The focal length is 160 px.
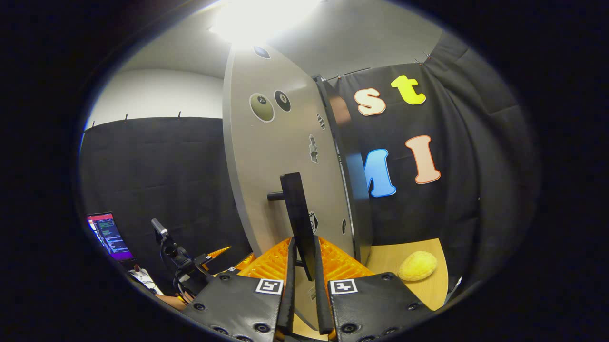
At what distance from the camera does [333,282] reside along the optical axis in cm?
6.2

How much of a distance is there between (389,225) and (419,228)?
18.8 centimetres

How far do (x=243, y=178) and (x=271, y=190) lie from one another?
0.118 ft

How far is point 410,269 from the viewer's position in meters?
0.350

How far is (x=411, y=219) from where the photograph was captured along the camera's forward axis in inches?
24.68

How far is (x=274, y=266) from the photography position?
0.281 ft

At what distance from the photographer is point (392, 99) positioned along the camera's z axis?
0.702 metres

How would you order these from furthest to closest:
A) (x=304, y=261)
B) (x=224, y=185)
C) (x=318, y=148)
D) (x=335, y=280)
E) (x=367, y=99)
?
(x=367, y=99) > (x=224, y=185) > (x=318, y=148) > (x=304, y=261) > (x=335, y=280)

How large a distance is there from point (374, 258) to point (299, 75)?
0.885m

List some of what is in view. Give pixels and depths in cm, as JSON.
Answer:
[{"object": "cabinet door", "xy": [285, 161], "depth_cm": 18.5}]

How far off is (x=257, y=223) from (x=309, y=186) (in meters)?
0.120

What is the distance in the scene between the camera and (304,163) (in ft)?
0.759

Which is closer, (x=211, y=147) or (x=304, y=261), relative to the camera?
(x=304, y=261)

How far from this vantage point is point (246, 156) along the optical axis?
0.129 metres

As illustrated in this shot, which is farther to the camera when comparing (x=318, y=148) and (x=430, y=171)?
(x=430, y=171)

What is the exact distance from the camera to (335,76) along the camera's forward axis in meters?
0.947

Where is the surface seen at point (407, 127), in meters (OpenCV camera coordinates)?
(0.556, -0.294, 0.663)

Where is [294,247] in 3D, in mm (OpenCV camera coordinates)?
(-10, 71, 116)
